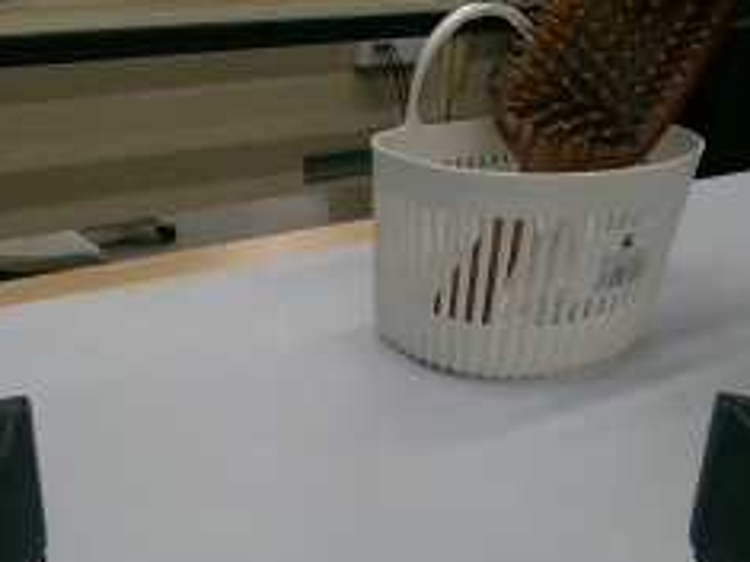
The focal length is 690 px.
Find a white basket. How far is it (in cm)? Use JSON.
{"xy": [540, 320], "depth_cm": 30.7}
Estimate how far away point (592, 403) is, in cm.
31.3
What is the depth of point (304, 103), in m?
1.50
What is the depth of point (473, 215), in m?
0.29
